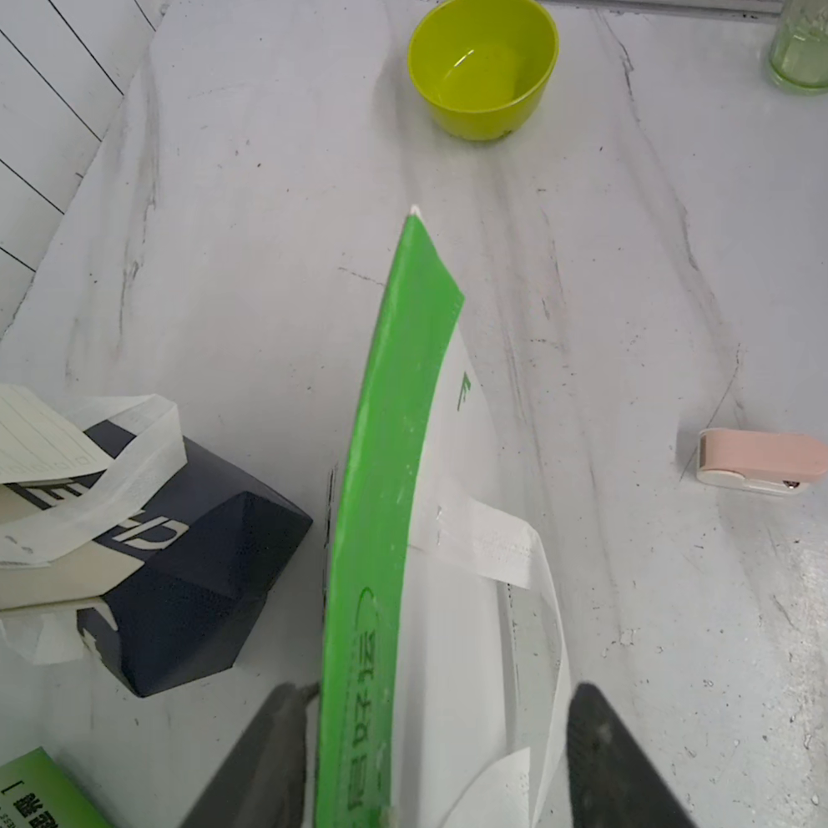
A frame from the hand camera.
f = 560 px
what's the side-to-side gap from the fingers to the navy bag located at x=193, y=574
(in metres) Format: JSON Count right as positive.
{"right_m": -0.104}
